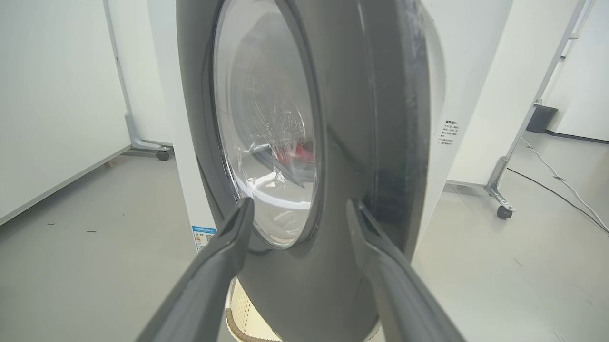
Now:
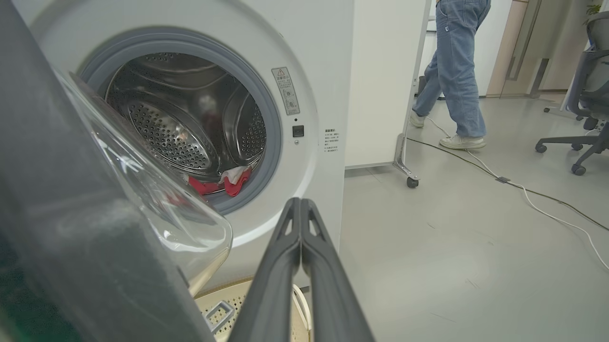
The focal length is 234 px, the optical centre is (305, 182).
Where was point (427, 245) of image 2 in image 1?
[511, 280]
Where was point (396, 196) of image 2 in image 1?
[482, 223]
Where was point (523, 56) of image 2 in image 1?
out of view
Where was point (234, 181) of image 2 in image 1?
hidden
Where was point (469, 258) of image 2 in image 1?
[558, 309]
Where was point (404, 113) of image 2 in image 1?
[514, 135]
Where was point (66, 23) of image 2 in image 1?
out of view
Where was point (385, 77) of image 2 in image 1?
[502, 91]
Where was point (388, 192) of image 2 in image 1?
[473, 216]
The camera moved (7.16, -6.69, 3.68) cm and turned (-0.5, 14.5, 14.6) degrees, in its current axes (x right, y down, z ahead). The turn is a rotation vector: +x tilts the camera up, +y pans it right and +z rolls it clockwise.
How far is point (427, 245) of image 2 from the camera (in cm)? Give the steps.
In image 1: (511, 280)
Lens distortion: too large to triangulate
Depth ≈ 80.4 cm
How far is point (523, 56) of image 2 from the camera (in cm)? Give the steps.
In image 1: out of view, so can't triangulate
Depth ≈ 272.0 cm
